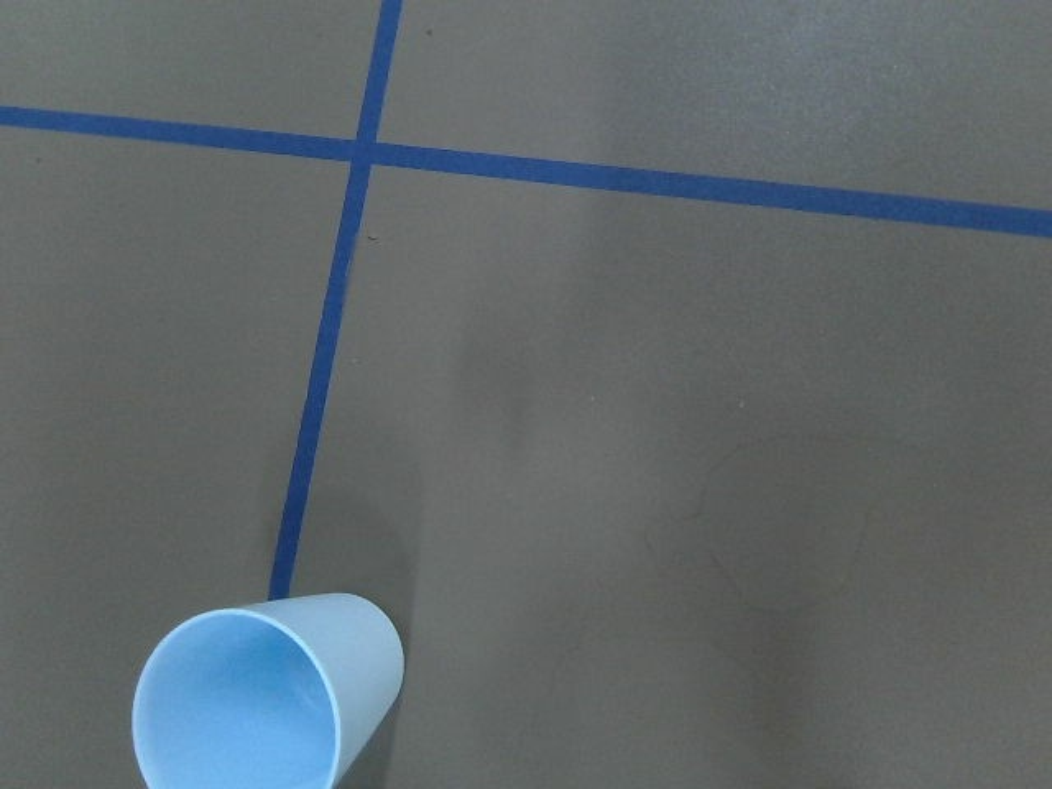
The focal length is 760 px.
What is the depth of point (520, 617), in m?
0.315
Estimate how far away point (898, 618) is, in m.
0.286
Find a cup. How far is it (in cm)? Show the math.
Location: (257, 697)
Edges: (137, 691), (398, 691)
Apparent span = 398 - 137 = 261 px
Real span ≈ 9.6 cm
Depth = focal length · real span / apparent span = 760 · 9.6 / 261 = 28.0 cm
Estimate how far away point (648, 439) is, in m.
0.309
